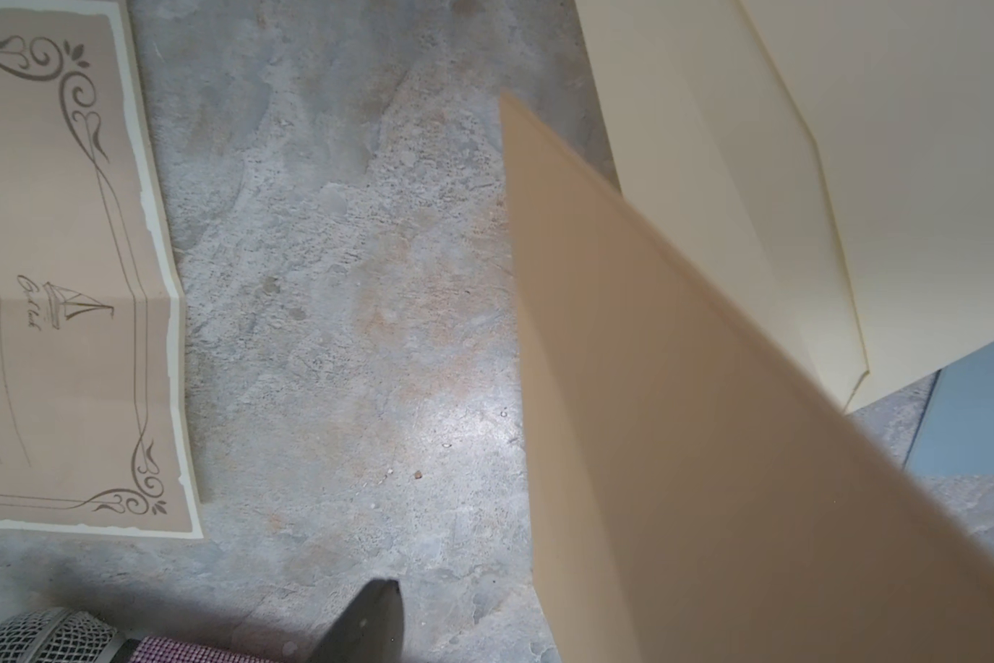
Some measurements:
Judging by the wrist camera, the tool tip reaches alignment with the lined tan sheet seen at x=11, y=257 by moving up.
The horizontal offset in the image from the tool tip to the lined tan sheet is 0.17 metres left.
To be level with the lined tan sheet, the gripper must still advance 0.10 metres.
